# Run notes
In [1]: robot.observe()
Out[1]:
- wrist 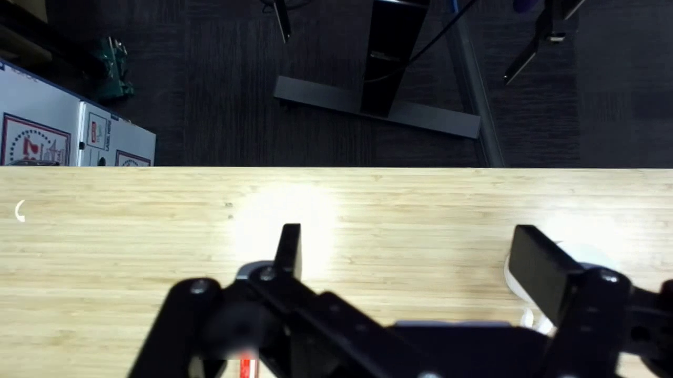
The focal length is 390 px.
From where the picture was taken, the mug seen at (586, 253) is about 34 cm away.
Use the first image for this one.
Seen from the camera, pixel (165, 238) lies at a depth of 45 cm.
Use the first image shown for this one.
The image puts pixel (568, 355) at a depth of 8 cm.
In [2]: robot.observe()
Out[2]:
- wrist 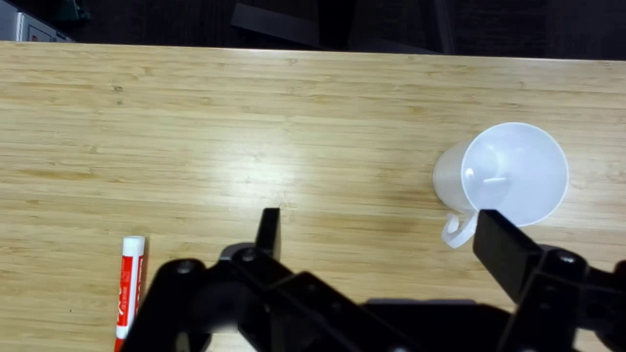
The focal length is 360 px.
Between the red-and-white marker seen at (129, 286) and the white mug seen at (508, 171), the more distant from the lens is the red-and-white marker.
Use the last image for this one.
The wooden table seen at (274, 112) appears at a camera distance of 35 cm.
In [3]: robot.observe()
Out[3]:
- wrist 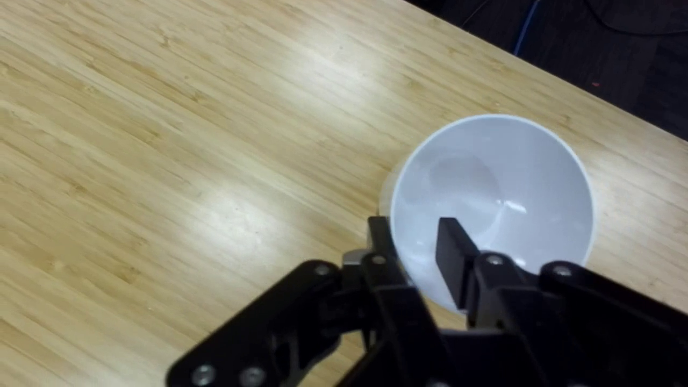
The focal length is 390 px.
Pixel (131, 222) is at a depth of 22 cm.
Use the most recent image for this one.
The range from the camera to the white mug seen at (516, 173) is 20 cm.
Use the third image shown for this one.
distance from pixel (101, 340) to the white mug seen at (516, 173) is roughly 23 cm
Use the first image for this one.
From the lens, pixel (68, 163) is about 90 cm away.
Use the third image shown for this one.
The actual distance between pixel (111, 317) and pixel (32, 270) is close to 5 cm.
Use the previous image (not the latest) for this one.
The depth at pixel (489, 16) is 107 cm.
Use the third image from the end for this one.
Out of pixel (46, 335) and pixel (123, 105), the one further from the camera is pixel (123, 105).
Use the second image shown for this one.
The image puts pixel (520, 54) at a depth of 106 cm.
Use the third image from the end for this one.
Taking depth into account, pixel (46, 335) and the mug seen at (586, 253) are 58 cm apart.
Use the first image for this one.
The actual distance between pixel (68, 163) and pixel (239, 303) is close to 99 cm.
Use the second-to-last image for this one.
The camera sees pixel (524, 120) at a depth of 33 cm.
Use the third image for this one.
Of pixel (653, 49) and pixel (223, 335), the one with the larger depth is pixel (653, 49).
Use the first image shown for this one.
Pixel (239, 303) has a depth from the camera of 11 cm.
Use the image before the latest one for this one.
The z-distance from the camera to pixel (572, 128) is 33 cm.
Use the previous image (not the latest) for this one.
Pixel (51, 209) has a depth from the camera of 36 cm.
